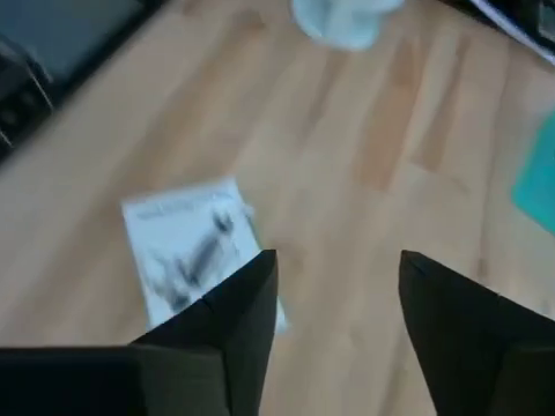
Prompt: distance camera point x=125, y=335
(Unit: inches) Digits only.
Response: 9.8

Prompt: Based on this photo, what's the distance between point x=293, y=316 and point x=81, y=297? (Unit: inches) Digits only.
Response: 5.5

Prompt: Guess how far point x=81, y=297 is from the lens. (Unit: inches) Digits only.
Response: 10.1

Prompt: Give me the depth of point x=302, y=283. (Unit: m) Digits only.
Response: 0.285

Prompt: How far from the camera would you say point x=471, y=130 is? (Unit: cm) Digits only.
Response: 38.3

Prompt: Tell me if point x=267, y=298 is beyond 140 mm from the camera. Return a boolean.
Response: False

